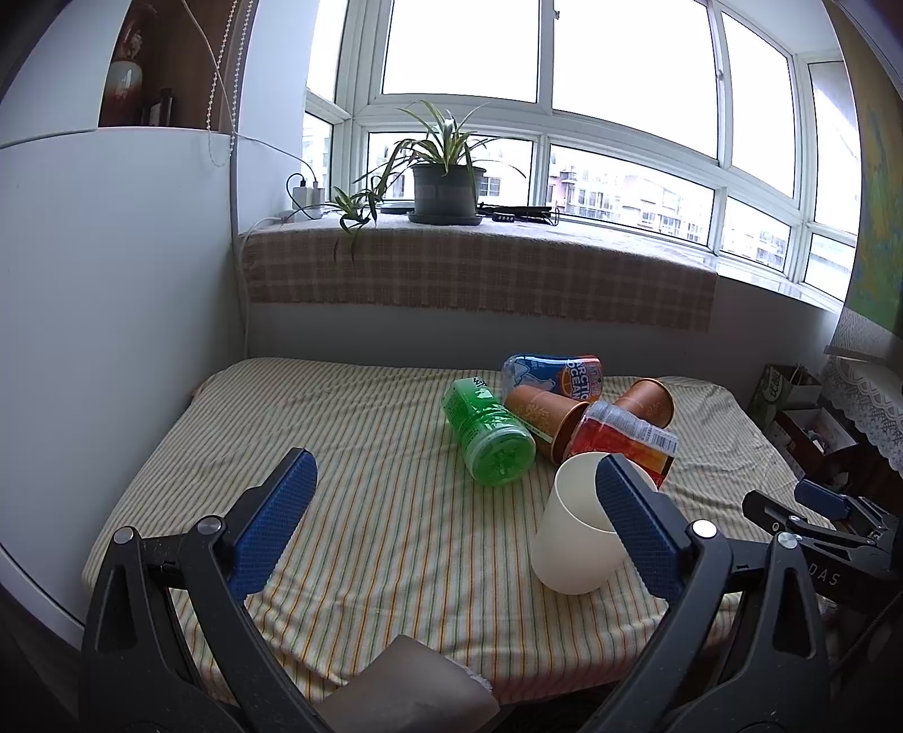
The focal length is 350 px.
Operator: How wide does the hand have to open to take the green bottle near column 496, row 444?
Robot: 5.7 centimeters
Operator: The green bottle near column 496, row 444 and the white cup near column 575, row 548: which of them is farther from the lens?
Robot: the green bottle
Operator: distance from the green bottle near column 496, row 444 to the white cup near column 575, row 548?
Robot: 12.2 centimeters
